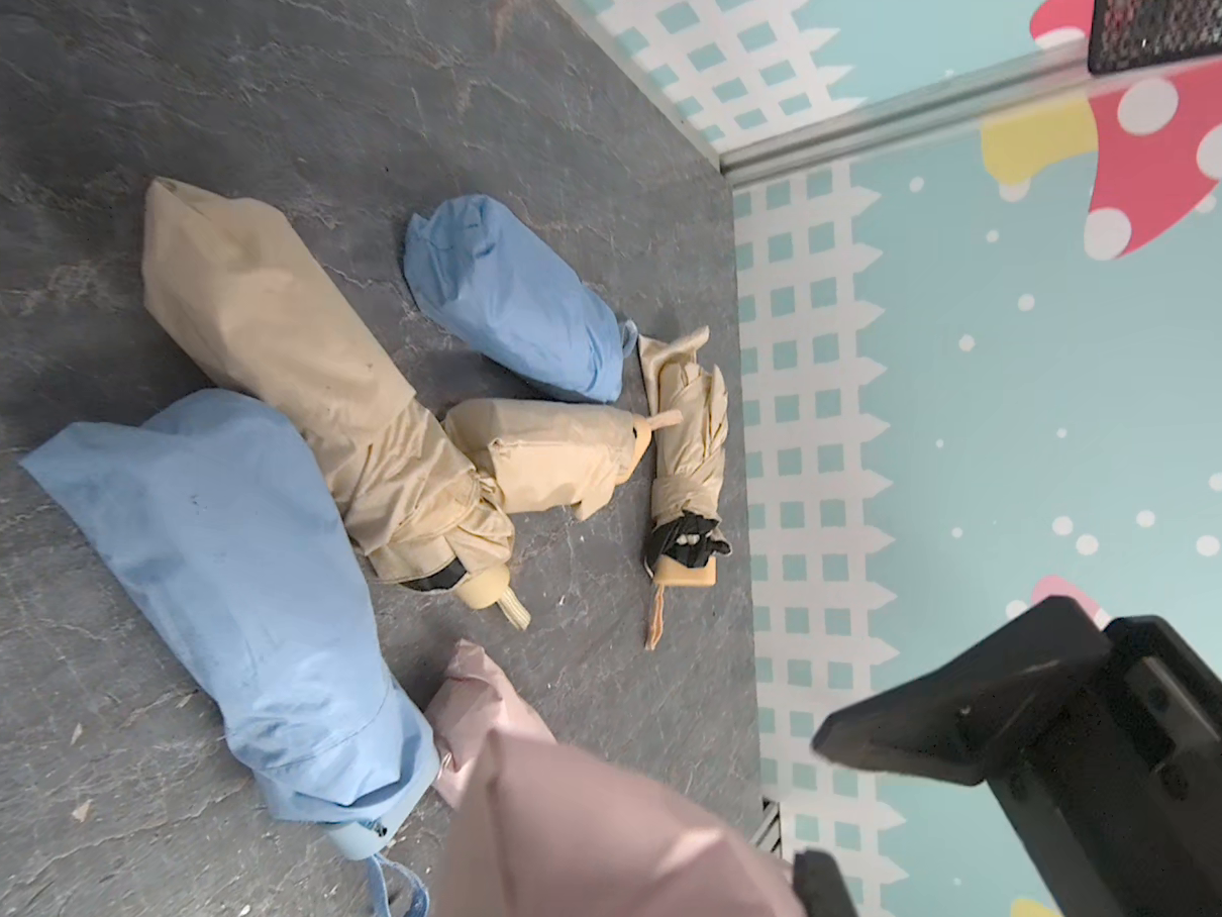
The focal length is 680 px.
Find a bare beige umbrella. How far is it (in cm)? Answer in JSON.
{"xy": [239, 293], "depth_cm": 22.5}
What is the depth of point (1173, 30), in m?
0.35
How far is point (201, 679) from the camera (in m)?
0.23
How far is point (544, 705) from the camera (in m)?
0.44
